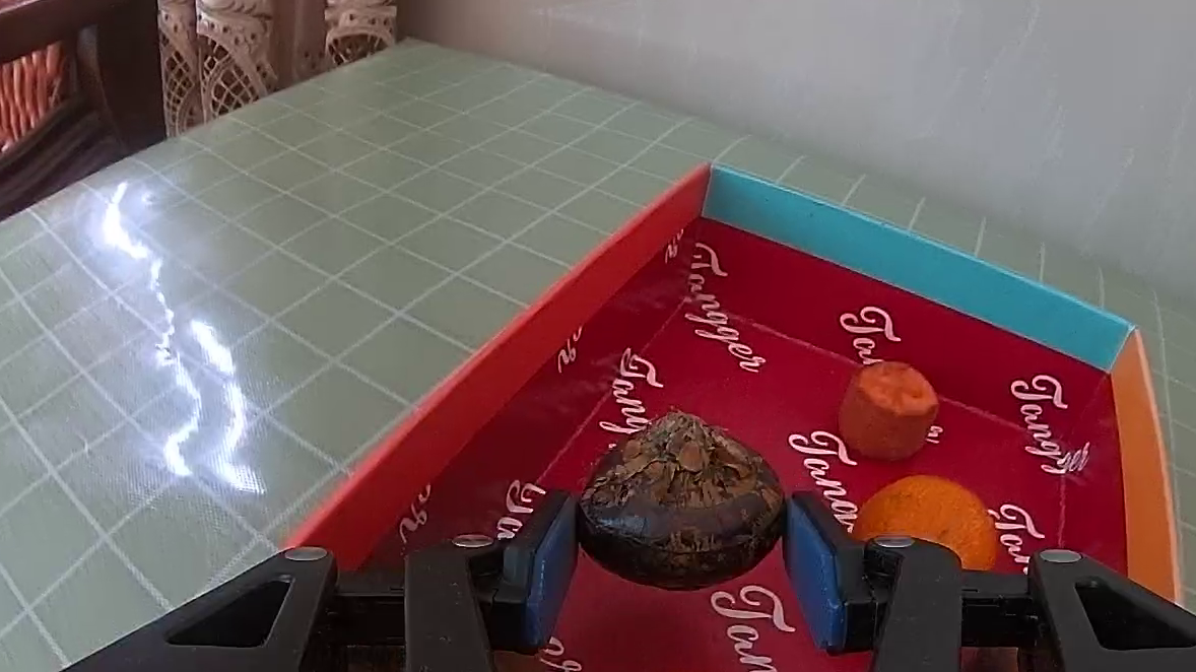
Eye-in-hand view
Operator: Move the red box @ (923, 256), not the camera: which way, horizontally, gets it centred in the image? Answer in JSON.
Robot: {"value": "left"}
Operator: Is the red box @ (923, 256) a place that the dark brown fruit @ (680, 498) reaches by moving closer to the camera or farther from the camera? Answer in JSON.
Robot: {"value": "farther"}
Operator: Is the dark brown fruit @ (680, 498) too big across to fit between gripper fingers set to 5 centimetres? Answer in JSON.
Robot: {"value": false}
Operator: Given that the red box @ (923, 256) won't move, must the dark brown fruit @ (680, 498) go left or right to reach it? Answer in JSON.
Robot: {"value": "right"}
Operator: To get to the dark brown fruit @ (680, 498), what vertical direction in the photo does the red box @ (923, 256) need to move in? Answer in JSON.
Robot: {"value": "down"}
